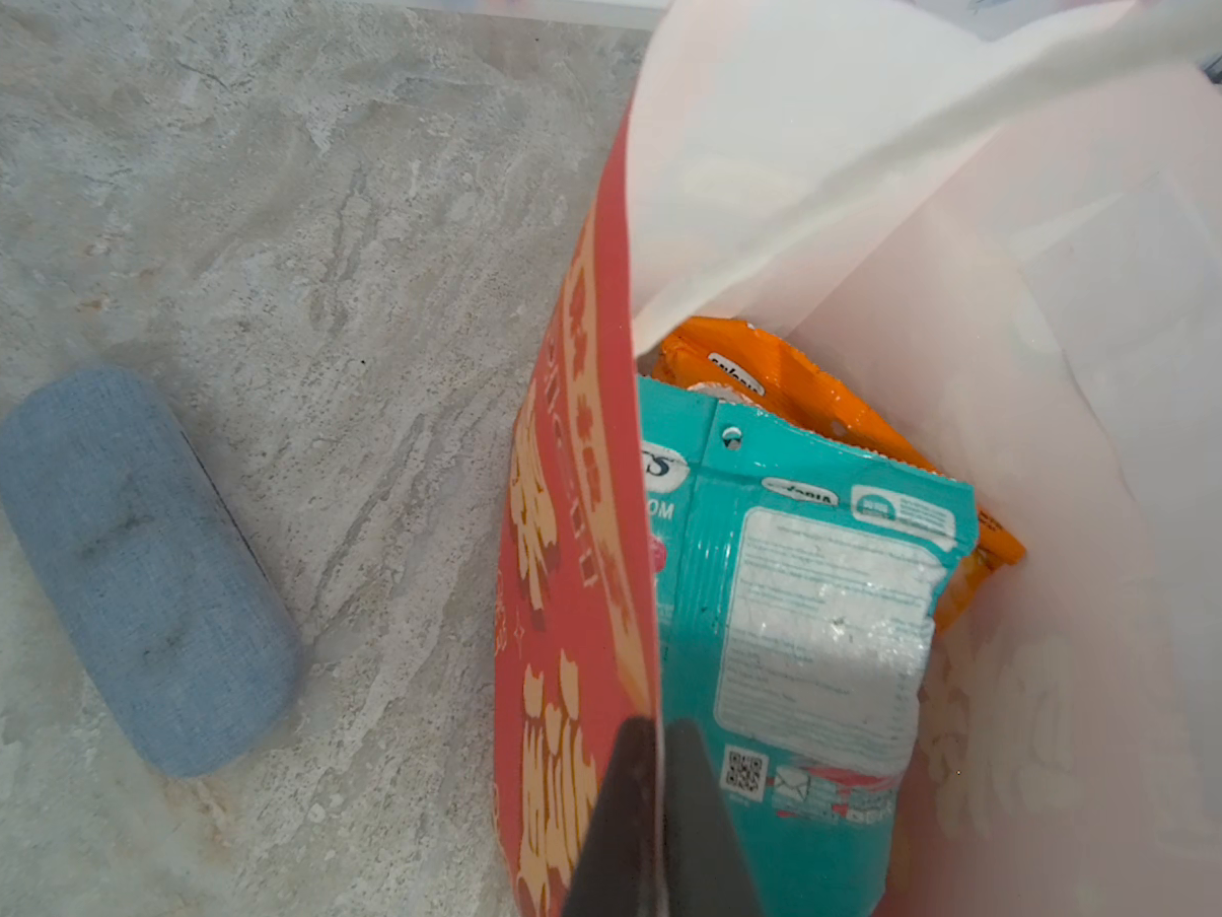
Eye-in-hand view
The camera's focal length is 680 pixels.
Camera distance of the blue fabric case located at <147, 568>?
about 25.3 centimetres
What does the blue fabric case located at <147, 568> measure lengthwise?
about 15.8 centimetres
Which sits in front relative to the camera, the orange packet located at <721, 353> or the teal packet located at <816, 539>?
the teal packet
